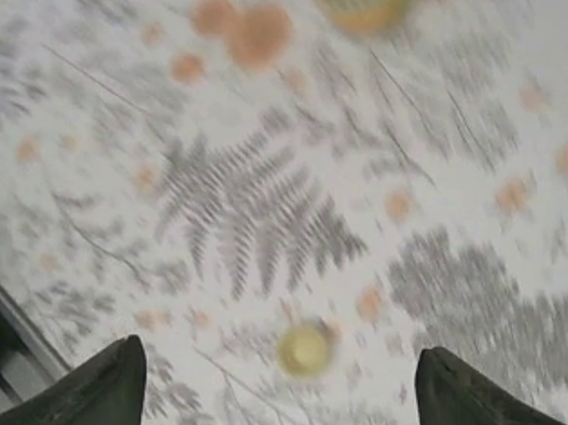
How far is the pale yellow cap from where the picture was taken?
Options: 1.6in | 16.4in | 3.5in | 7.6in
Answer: 16.4in
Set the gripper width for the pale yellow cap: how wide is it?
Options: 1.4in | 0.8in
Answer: 1.4in
